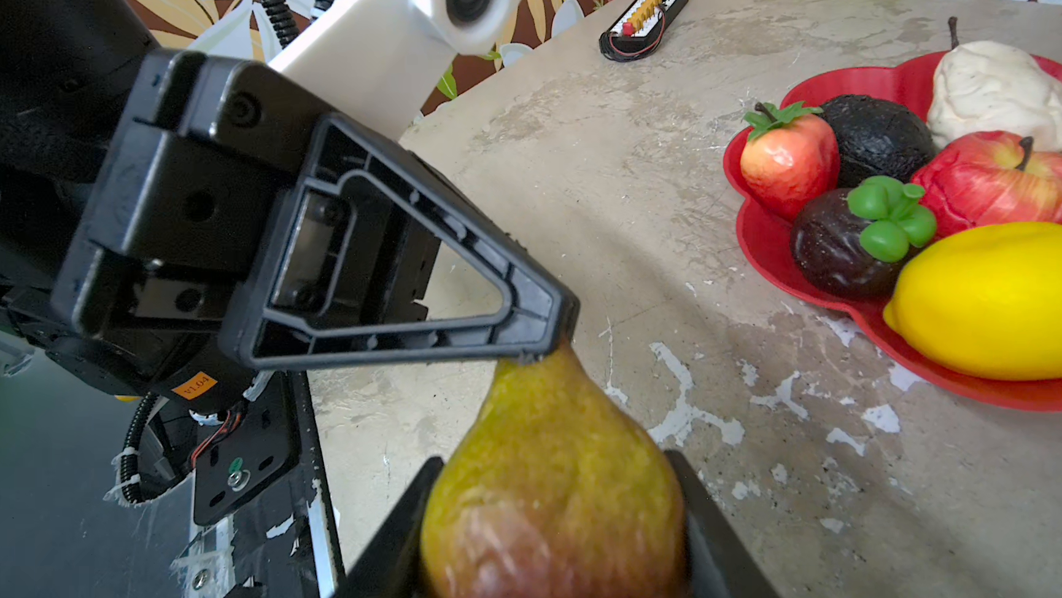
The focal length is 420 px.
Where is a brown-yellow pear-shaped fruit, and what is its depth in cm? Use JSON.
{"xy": [555, 506], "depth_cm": 6.5}
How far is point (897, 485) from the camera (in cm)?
19.5
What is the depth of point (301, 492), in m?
0.280
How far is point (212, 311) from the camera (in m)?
0.110
